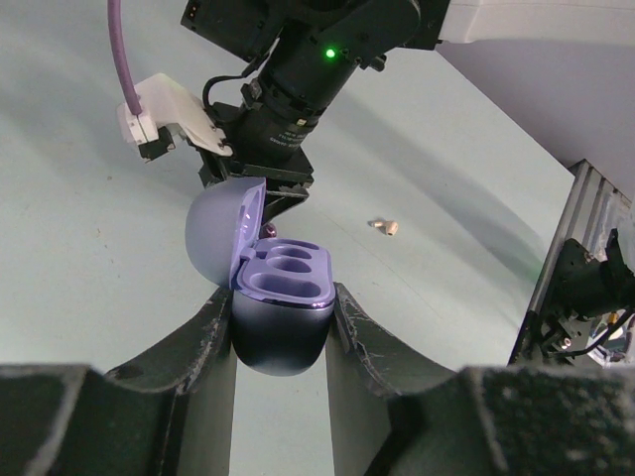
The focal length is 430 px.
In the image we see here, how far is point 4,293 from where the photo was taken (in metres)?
0.320

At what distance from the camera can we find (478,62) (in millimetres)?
774

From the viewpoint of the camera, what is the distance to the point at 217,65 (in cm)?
51.8

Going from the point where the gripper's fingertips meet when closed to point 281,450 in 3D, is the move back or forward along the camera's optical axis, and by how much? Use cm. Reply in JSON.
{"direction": "forward", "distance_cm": 20.3}

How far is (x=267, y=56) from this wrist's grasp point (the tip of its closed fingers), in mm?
207

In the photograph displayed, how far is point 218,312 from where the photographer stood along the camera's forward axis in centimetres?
10.4

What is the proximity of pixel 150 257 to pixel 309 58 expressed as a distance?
22.4 centimetres

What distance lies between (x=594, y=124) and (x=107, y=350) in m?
0.808

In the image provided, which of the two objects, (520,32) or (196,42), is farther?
(196,42)

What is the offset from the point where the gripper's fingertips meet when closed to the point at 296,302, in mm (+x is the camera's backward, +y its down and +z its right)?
(45, -3, 6)

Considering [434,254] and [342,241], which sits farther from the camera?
[434,254]

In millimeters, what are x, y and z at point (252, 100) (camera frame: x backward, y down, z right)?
(-312, -101, -48)

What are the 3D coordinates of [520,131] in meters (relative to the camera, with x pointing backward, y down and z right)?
(-0.745, -0.181, 0.344)

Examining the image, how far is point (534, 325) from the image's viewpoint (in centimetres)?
55.5

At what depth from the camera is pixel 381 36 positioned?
0.835 ft

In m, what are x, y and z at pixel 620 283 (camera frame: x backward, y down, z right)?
(-0.509, 0.052, 0.347)

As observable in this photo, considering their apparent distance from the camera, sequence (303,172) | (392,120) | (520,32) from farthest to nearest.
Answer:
(392,120) > (303,172) > (520,32)

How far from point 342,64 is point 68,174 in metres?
0.271

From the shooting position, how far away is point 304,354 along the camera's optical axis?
0.278 ft

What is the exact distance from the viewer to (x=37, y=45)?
1.395ft

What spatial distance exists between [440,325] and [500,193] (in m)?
0.262

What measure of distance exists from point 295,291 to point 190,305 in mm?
295

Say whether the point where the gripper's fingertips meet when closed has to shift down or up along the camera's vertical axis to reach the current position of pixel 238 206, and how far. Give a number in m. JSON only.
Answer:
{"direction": "up", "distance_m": 0.027}

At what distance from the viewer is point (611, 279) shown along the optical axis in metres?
0.528

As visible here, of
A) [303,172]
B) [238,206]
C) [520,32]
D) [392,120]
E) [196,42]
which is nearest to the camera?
[238,206]

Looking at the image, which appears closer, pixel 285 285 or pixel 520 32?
pixel 285 285

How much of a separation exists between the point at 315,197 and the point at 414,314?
172mm
